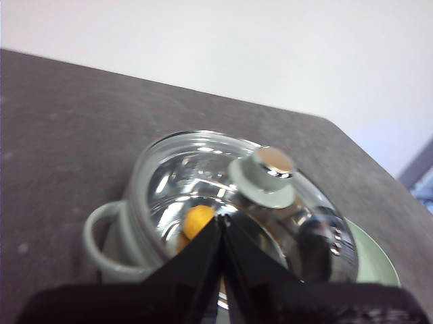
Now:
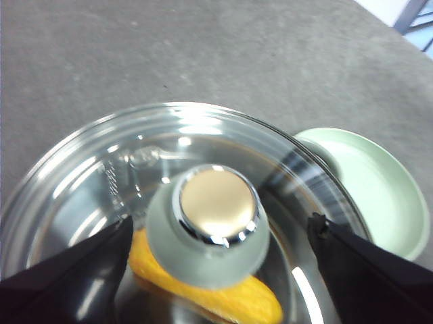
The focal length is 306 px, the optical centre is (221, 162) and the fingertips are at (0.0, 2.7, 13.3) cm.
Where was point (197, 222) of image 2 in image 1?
[267, 164]
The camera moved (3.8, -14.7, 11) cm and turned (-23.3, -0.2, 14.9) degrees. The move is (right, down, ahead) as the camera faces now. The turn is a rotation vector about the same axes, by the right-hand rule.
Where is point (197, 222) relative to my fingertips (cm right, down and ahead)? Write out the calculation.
Same point in image 1: (267, 164)
Lens distortion: small
Corrected for the turn = (267, 164) rotated by (23.3, 0.2, -14.9) degrees = (254, 20)
Parallax in y = 20 - 222 = -202 px
Pixels from centre = 20 - 162 = -142 px
Depth = (focal length * move down - pixels from centre * move ahead) / parallax = (306 * (-14.7) - (-142) * 11) / (-202) = (-4498.2 - (-1562)) / (-202) = -2936.2 / (-202) = 14.5 cm
Right of the camera = (x - centre x) * depth / focal length = (197 - 221) * 14.5 / 306 = -1.1 cm
Down from the camera = (y - centre y) * depth / focal length = (222 - 162) * 14.5 / 306 = 2.8 cm
From the fingertips = (right, down, depth) - fingertips = (-1.1, 2.8, 14.5) - (0.0, 2.7, 13.3) = (-1.1, 0.1, 1.2) cm
Between the fingers? maybe
